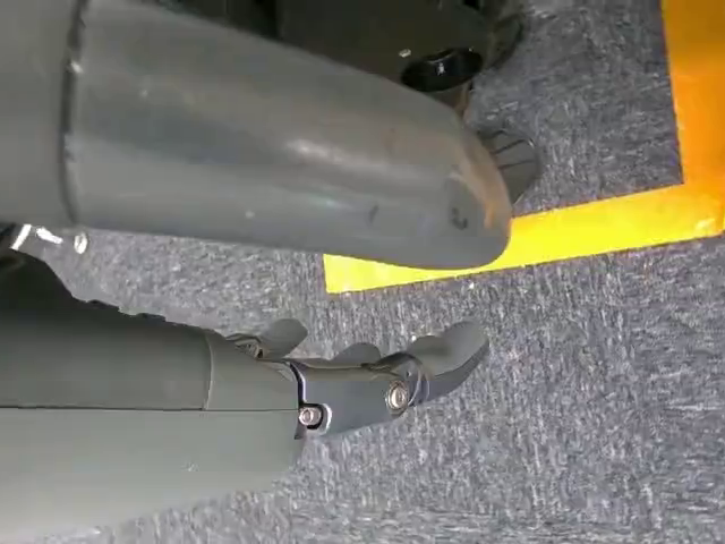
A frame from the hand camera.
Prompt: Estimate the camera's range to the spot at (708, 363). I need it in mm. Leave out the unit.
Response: 540

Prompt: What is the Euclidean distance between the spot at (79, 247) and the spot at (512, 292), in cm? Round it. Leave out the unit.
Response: 97

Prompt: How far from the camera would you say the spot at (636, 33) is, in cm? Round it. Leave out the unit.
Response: 59

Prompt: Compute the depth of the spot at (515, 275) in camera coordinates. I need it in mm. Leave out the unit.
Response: 645

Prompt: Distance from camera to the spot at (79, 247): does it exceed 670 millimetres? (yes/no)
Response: Yes

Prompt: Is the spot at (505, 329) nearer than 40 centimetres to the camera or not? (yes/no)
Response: No

